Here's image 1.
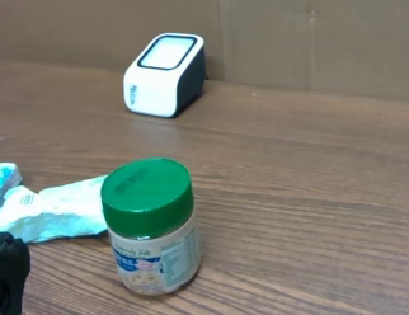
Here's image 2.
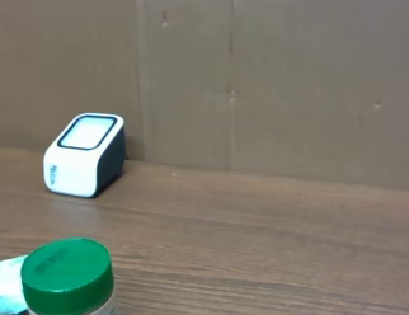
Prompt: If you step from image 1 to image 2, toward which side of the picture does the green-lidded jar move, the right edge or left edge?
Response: left edge

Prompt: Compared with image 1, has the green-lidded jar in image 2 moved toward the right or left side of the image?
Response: left

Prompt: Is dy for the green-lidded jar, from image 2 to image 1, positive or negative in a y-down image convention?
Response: negative

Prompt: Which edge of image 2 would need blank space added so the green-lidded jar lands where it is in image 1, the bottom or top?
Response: bottom

